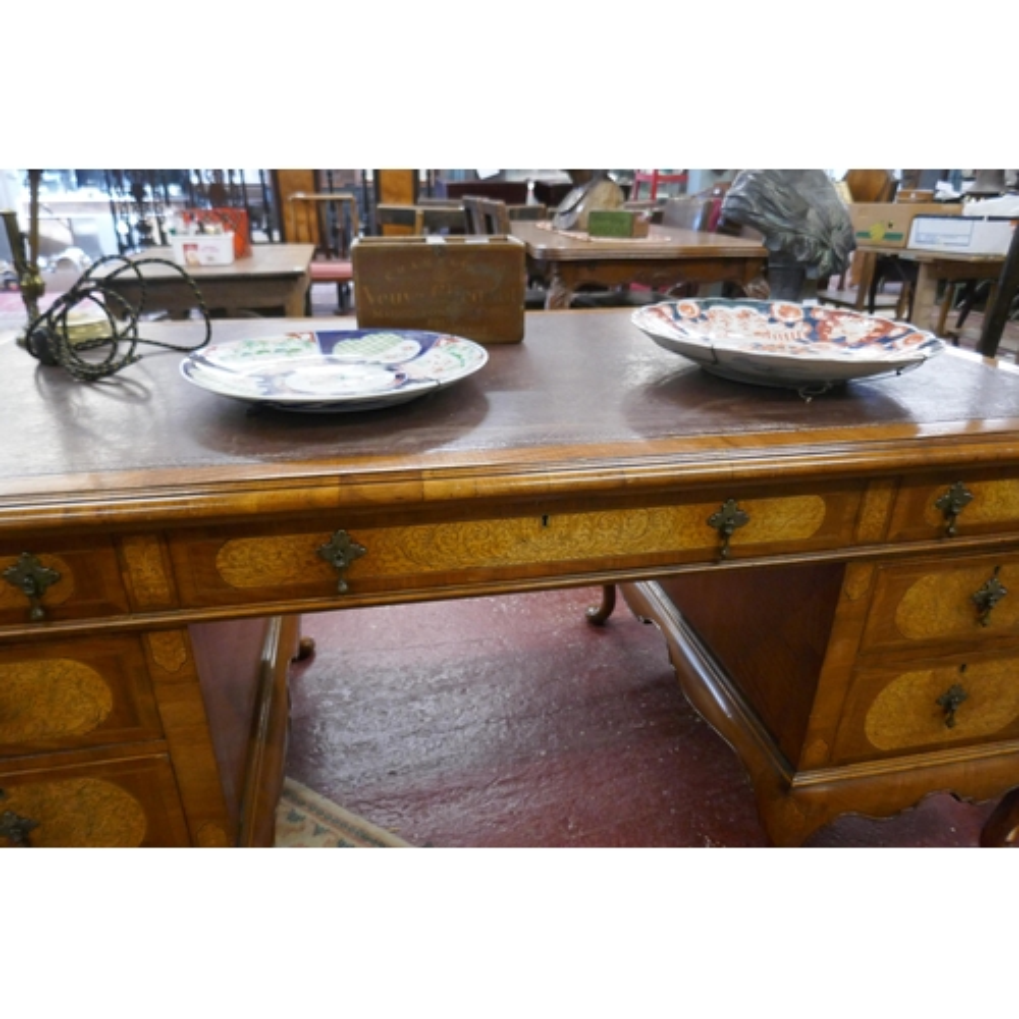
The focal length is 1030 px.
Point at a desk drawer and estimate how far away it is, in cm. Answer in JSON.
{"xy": [496, 547], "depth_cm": 104.7}
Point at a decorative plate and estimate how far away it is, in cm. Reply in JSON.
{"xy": [787, 343], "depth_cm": 127.4}
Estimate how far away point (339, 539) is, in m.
0.995
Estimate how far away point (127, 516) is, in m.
0.922
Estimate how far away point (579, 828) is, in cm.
148.9
